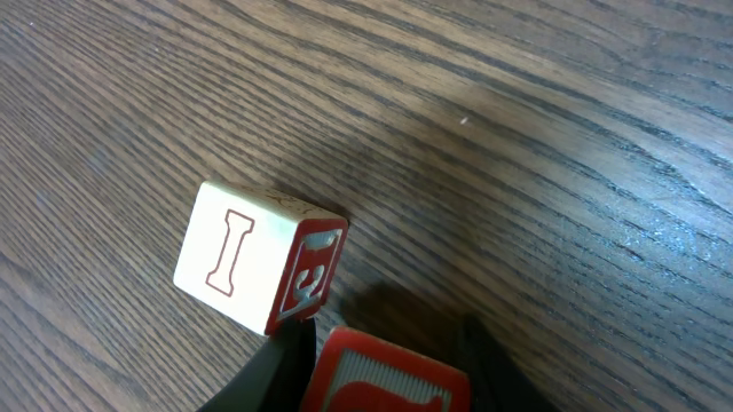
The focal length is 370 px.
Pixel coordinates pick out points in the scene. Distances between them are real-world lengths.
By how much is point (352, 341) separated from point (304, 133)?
0.066 meters

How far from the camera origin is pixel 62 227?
159 millimetres

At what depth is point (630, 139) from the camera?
0.280 feet

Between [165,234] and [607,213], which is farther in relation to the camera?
[165,234]

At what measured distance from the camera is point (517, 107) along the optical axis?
0.310 feet

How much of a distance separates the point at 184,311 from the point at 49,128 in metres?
0.109

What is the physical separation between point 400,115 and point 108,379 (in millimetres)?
152

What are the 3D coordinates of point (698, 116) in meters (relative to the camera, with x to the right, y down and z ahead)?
(0.073, -0.020, 0.081)

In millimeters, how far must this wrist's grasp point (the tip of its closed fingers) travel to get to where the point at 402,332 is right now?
14

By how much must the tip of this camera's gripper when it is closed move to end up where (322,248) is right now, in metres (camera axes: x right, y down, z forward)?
(-0.011, -0.023, 0.002)

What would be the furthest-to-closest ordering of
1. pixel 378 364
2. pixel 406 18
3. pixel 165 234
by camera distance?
pixel 165 234 → pixel 406 18 → pixel 378 364

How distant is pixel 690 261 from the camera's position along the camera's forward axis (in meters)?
0.081

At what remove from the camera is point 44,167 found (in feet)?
0.539

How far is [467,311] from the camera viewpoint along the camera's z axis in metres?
0.097

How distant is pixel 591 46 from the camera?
3.49 inches

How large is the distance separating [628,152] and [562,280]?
3.3cm

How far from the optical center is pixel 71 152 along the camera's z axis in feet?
0.518

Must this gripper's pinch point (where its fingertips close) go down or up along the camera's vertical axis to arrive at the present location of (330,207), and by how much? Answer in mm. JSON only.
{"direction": "up", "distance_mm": 33}

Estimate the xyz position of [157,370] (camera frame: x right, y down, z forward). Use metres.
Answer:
(-0.078, 0.061, 0.137)

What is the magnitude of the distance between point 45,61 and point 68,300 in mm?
107

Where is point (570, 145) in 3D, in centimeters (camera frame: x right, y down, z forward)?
(4.9, -1.5, 9.0)

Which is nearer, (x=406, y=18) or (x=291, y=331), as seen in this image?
(x=291, y=331)

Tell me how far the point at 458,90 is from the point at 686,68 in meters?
0.050

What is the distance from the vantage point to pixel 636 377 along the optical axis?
8.4cm

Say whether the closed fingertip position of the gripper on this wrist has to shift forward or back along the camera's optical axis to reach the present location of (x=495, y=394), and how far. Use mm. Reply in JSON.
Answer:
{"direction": "back", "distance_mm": 31}

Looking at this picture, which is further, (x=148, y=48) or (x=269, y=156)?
(x=148, y=48)

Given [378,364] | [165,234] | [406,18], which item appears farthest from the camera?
[165,234]
